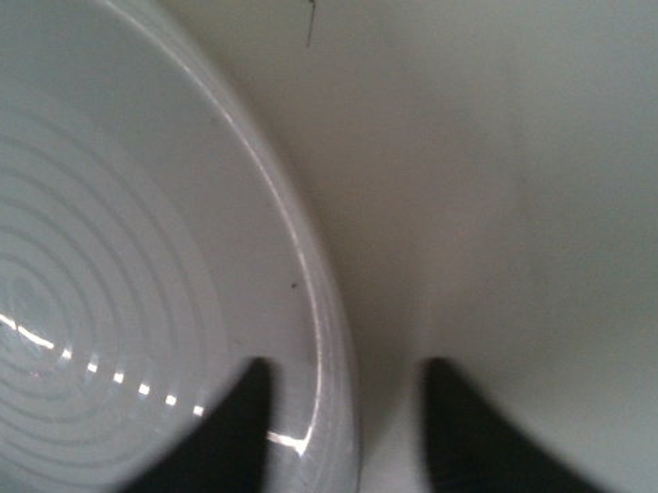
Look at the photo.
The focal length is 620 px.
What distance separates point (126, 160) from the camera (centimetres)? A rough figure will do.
12 centimetres

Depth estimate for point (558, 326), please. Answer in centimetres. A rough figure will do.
11 centimetres

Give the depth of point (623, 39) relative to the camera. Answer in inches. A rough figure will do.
4 inches

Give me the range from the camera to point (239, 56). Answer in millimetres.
110 millimetres

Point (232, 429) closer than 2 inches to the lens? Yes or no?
no

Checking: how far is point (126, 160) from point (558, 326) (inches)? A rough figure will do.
3 inches

